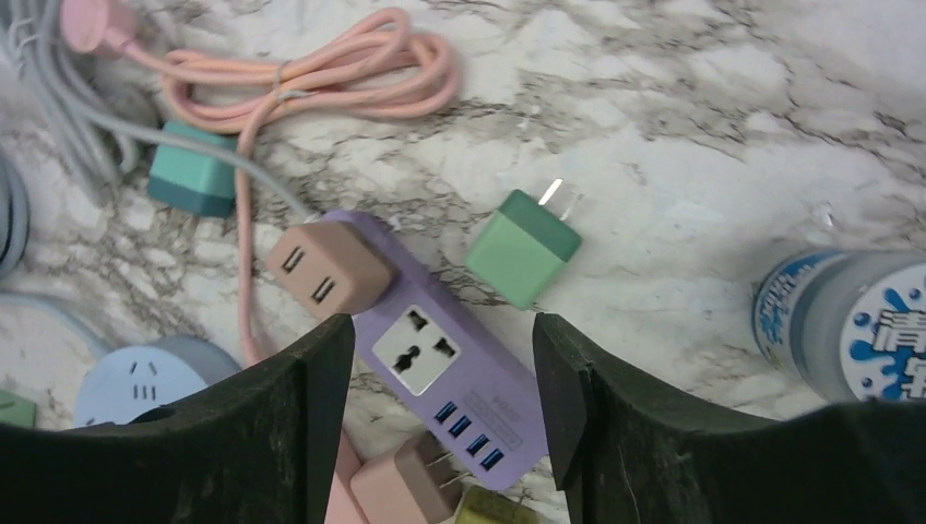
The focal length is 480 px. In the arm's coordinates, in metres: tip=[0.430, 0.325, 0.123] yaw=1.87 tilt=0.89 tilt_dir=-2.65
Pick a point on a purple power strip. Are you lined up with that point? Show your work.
Purple power strip: pixel (477, 406)
Spot straight below the gripper: (497, 298)
Gap right in the image ≈ -0.006 m
Gap up in the image ≈ -0.050 m
Image right, in the arm's axes = (cos(yaw), sin(yaw)) = (cos(1.87), sin(1.87)) = (-0.295, 0.956)
Image up, in the arm's axes = (-sin(yaw), cos(yaw)) = (-0.956, -0.295)
Move = gap right × image right + gap up × image up = -0.006 × (-0.295, 0.956) + (-0.050) × (-0.956, -0.295) = (0.050, 0.009) m
Goal = tip + move = (0.430, 0.325) + (0.050, 0.009) = (0.480, 0.334) m
Distance to move = √(0.050² + 0.009²) = 0.051 m
Lined up (within 0.02 m)? 0.051 ≥ 0.02, so no
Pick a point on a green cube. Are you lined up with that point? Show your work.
Green cube: pixel (525, 246)
Spot straight below the gripper: (497, 298)
Gap right in the image ≈ 0.017 m
Gap up in the image ≈ 0.026 m
Image right, in the arm's axes = (cos(yaw), sin(yaw)) = (cos(1.87), sin(1.87)) = (-0.295, 0.956)
Image up, in the arm's axes = (-sin(yaw), cos(yaw)) = (-0.956, -0.295)
Move = gap right × image right + gap up × image up = 0.017 × (-0.295, 0.956) + 0.026 × (-0.956, -0.295) = (-0.030, 0.009) m
Goal = tip + move = (0.430, 0.325) + (-0.030, 0.009) = (0.400, 0.334) m
Distance to move = √((-0.030)² + 0.009²) = 0.031 m
Lined up (within 0.02 m)? 0.031 ≥ 0.02, so no
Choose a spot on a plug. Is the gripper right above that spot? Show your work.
Plug: pixel (329, 268)
Spot straight below the gripper: (497, 298)
Gap right in the image ≈ -0.055 m
Gap up in the image ≈ 0.017 m
Image right, in the arm's axes = (cos(yaw), sin(yaw)) = (cos(1.87), sin(1.87)) = (-0.295, 0.956)
Image up, in the arm's axes = (-sin(yaw), cos(yaw)) = (-0.956, -0.295)
Move = gap right × image right + gap up × image up = -0.055 × (-0.295, 0.956) + 0.017 × (-0.956, -0.295) = (0.000, -0.058) m
Goal = tip + move = (0.430, 0.325) + (0.000, -0.058) = (0.430, 0.267) m
Distance to move = √(0.000² + (-0.058)²) = 0.058 m
Lined up (within 0.02 m)? 0.058 ≥ 0.02, so no
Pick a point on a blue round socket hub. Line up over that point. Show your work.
Blue round socket hub: pixel (143, 377)
Spot straight below the gripper: (497, 298)
Gap right in the image ≈ -0.200 m
Gap up in the image ≈ -0.046 m
Image right, in the arm's axes = (cos(yaw), sin(yaw)) = (cos(1.87), sin(1.87)) = (-0.295, 0.956)
Image up, in the arm's axes = (-sin(yaw), cos(yaw)) = (-0.956, -0.295)
Move = gap right × image right + gap up × image up = -0.200 × (-0.295, 0.956) + (-0.046) × (-0.956, -0.295) = (0.103, -0.178) m
Goal = tip + move = (0.430, 0.325) + (0.103, -0.178) = (0.533, 0.147) m
Distance to move = √(0.103² + (-0.178)²) = 0.206 m
Lined up already (within 0.02 m)? 0.206 ≥ 0.02, so no
